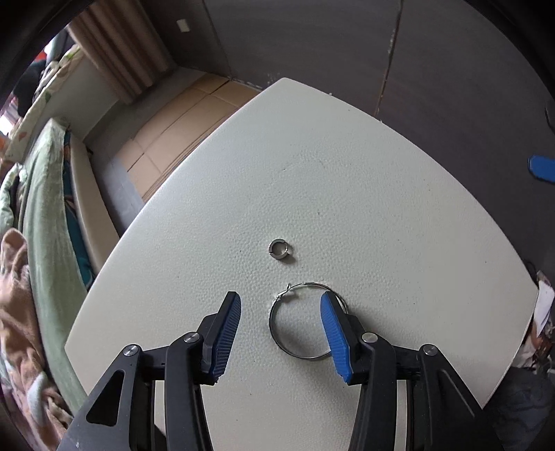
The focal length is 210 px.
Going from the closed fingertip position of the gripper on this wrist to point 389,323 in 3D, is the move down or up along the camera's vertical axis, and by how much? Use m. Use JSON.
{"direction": "down", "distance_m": 0.019}

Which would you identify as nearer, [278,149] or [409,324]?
[409,324]

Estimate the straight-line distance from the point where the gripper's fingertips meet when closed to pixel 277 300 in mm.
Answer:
4

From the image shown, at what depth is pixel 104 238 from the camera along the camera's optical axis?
1.570 feet

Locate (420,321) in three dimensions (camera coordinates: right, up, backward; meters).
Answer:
(0.095, -0.054, -0.114)

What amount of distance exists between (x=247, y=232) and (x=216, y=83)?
111.3 cm

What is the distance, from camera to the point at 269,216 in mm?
146

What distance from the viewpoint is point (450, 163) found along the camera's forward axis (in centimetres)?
40.0

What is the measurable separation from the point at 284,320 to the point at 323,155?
121mm

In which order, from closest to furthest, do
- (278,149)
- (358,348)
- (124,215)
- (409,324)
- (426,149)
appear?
(358,348)
(409,324)
(278,149)
(426,149)
(124,215)

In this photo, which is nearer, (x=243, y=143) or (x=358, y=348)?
(x=358, y=348)

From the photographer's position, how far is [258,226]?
0.15 metres

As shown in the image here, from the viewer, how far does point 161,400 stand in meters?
0.12

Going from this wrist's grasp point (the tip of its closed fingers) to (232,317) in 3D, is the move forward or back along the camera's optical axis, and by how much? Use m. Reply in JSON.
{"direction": "back", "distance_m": 0.028}

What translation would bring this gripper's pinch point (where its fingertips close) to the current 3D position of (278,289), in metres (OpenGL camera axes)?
(0.000, 0.004, -0.004)

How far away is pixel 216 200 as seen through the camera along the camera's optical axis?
15.6cm

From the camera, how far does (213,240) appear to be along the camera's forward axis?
0.487ft

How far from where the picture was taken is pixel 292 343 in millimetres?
125

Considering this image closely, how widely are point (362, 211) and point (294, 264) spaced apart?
0.06 m

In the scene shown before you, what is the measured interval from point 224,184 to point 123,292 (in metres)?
0.13

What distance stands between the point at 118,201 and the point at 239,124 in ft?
2.94

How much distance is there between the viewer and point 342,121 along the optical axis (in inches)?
6.08

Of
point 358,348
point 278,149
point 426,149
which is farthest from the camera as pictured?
point 426,149

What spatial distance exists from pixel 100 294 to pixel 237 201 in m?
0.17

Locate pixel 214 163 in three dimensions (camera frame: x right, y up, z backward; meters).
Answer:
(-0.054, 0.064, -0.164)

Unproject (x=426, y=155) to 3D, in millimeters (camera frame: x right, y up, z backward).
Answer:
(121, 70, -136)

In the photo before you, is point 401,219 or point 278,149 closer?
point 401,219
